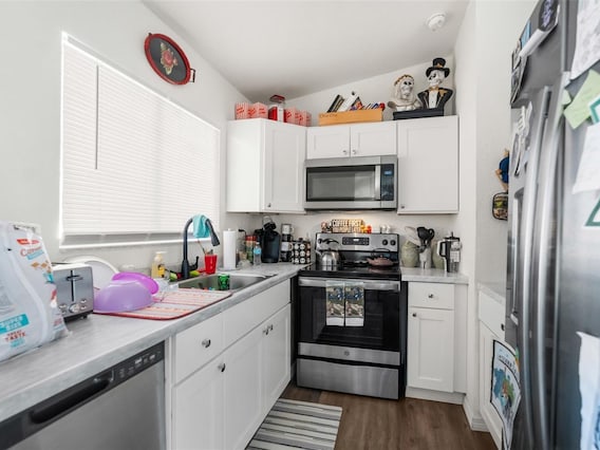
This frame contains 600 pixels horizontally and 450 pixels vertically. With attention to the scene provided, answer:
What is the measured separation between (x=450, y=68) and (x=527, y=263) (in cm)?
262

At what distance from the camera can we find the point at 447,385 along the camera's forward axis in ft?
6.70

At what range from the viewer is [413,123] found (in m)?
2.45

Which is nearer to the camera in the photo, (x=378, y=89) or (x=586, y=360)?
(x=586, y=360)

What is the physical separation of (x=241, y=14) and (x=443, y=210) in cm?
199

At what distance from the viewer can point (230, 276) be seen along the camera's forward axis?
2.15 m

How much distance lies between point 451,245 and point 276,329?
1436mm

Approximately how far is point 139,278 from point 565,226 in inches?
58.9

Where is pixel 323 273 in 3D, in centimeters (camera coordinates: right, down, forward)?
(18, 36, 228)

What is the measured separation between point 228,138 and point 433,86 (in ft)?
5.88

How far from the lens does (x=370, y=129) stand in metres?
2.56

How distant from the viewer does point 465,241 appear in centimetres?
207

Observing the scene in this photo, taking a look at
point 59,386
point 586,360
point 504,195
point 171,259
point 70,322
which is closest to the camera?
point 586,360

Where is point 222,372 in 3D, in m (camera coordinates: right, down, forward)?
(-0.35, 0.67, 1.39)

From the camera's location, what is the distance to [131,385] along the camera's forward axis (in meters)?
0.94

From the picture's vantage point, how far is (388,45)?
7.78ft

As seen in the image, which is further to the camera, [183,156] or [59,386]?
[183,156]

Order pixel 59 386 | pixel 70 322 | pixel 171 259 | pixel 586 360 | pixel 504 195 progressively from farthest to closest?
pixel 171 259, pixel 504 195, pixel 70 322, pixel 59 386, pixel 586 360

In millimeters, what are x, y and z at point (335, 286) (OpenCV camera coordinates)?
(267, 458, 2219)

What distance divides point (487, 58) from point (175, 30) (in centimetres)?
200

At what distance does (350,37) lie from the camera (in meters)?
2.22

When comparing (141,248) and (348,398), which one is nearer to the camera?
(141,248)

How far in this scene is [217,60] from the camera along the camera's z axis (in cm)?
236
